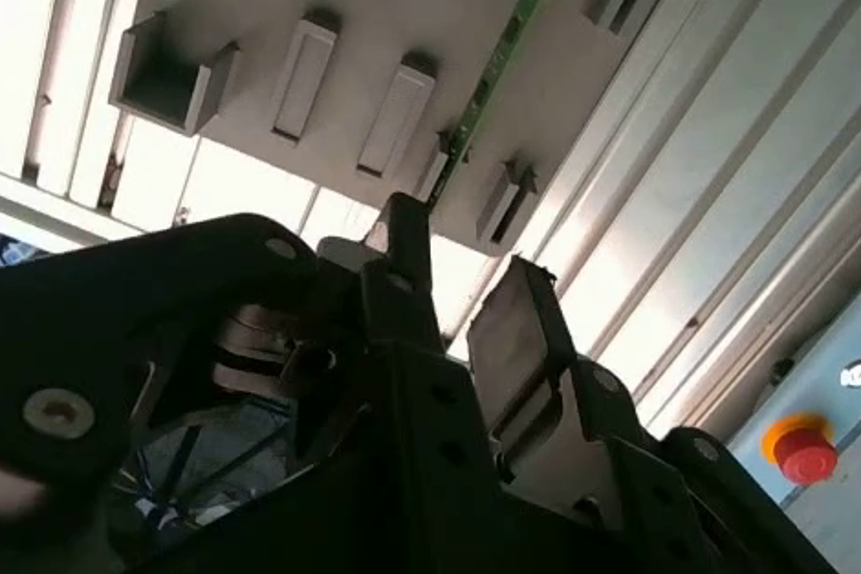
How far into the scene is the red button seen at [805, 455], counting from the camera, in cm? roughly 37.1 cm
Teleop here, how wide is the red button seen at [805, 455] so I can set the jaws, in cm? roughly 2.7 cm
